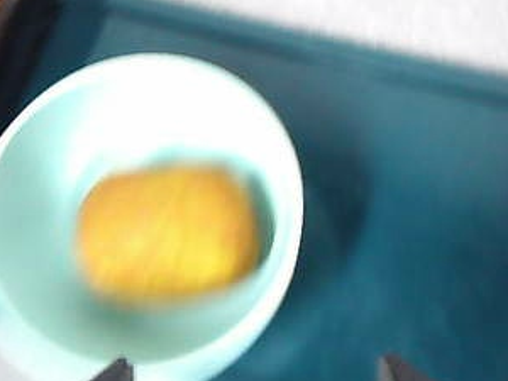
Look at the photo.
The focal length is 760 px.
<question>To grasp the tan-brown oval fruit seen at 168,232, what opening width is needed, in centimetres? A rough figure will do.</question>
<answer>~7 cm.</answer>
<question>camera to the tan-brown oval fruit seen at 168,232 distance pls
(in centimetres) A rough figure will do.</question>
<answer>~27 cm.</answer>
